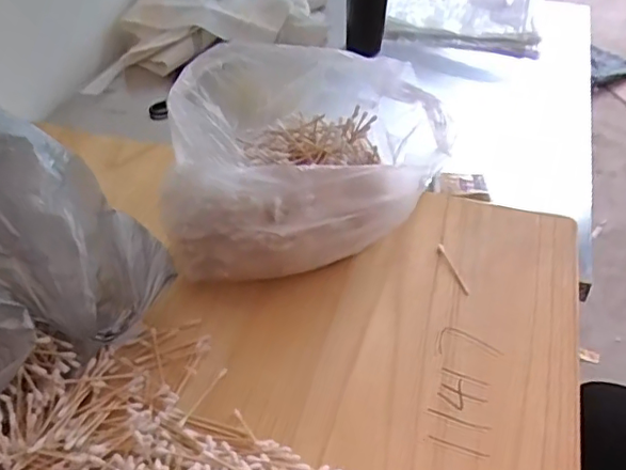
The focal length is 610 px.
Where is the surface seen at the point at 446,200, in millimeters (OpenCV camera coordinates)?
(151, -39, 686)

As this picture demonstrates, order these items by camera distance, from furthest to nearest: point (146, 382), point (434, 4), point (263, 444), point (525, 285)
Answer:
point (434, 4)
point (525, 285)
point (146, 382)
point (263, 444)

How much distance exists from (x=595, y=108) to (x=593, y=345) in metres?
0.81

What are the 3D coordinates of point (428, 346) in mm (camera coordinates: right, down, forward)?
(104, 101, 548)

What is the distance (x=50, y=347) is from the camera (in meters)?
0.53

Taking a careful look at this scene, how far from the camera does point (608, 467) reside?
1.747ft

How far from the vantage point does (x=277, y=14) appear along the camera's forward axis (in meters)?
1.08

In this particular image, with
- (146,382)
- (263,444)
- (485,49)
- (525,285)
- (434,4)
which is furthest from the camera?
(434,4)

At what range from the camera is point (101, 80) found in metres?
0.97

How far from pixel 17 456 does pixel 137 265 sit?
0.17 m

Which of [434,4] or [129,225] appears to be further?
[434,4]

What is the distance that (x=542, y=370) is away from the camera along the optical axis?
532mm

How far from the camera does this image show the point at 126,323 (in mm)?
488

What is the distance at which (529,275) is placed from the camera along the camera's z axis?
605mm

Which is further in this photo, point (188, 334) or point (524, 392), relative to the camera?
point (188, 334)

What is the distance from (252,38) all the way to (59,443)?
31.19 inches

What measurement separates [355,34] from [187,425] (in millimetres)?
807

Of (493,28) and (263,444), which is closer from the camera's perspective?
(263,444)

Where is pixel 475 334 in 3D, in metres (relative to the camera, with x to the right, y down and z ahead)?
(0.149, 0.091, 0.557)

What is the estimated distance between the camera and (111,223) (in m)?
0.53

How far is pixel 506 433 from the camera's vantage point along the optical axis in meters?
0.49

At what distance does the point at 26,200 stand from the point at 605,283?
112.2cm

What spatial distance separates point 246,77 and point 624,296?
3.135ft
